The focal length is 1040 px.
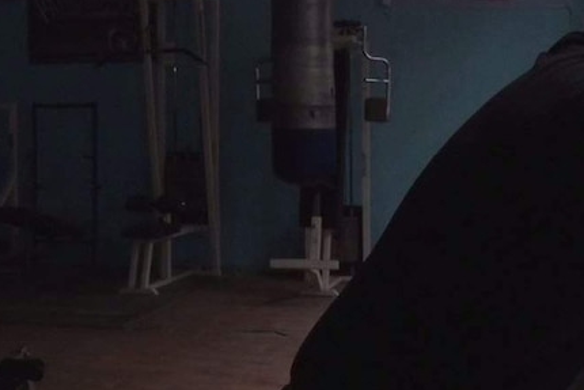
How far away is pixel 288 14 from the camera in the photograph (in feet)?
18.5

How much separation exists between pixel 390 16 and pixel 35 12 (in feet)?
8.39

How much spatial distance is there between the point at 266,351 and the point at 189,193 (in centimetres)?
207

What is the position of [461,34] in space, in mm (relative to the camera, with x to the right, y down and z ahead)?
(1126, -1069, 6823)

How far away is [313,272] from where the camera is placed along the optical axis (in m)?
6.47

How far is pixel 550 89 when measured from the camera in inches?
39.4

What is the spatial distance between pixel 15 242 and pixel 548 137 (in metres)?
6.93

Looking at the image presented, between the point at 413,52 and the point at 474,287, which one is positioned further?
the point at 413,52

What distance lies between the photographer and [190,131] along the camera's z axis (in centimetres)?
733

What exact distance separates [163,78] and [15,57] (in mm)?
1515

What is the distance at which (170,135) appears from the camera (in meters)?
7.34

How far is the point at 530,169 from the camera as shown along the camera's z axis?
1.00m

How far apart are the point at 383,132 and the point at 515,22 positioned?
1.16 metres

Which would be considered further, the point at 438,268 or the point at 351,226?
the point at 351,226

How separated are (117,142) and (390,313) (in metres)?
6.53

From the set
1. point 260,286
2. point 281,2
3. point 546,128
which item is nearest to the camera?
point 546,128

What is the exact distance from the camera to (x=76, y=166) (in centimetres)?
756

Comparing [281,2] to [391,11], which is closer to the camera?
[281,2]

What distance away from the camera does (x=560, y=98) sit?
0.98 meters

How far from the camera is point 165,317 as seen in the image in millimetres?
5785

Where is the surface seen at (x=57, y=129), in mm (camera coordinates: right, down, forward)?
(-1662, -471, 7587)

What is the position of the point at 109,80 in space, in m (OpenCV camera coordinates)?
(-1.29, -0.81, 7.46)

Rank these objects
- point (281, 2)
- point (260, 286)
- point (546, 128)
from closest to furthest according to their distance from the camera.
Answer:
1. point (546, 128)
2. point (281, 2)
3. point (260, 286)
